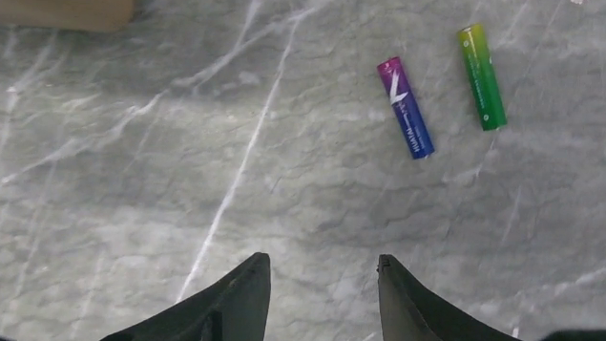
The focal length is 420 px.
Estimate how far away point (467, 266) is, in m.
0.197
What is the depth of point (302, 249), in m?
0.198
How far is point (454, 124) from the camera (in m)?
0.182
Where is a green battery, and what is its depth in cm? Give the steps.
Position in the image: (482, 75)
Edge pixels: (469, 27), (494, 129)
Apparent span = sqrt((494 - 469)**2 + (129 - 27)**2) = 105 px
Actual span ~ 4.2 cm
Depth = focal length * actual span / apparent span = 420 * 4.2 / 105 = 16.8 cm
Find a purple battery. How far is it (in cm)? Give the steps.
Position in the image: (406, 107)
Edge pixels: (387, 60), (425, 157)
Apparent span = sqrt((425 - 387)**2 + (157 - 60)**2) = 104 px
Actual span ~ 4.3 cm
Depth = focal length * actual span / apparent span = 420 * 4.3 / 104 = 17.4 cm
